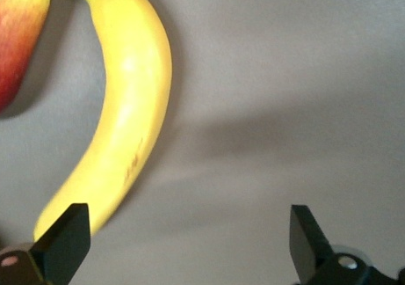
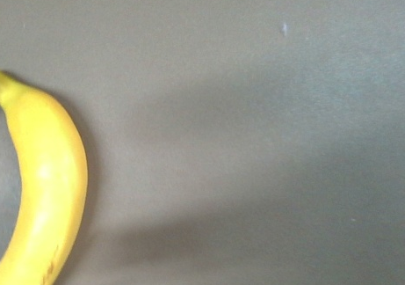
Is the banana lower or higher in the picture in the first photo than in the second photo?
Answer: Higher.
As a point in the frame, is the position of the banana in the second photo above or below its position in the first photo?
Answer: Below.
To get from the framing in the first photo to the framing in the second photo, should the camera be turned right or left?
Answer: Right.
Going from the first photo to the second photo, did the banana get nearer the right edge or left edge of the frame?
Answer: Left edge.
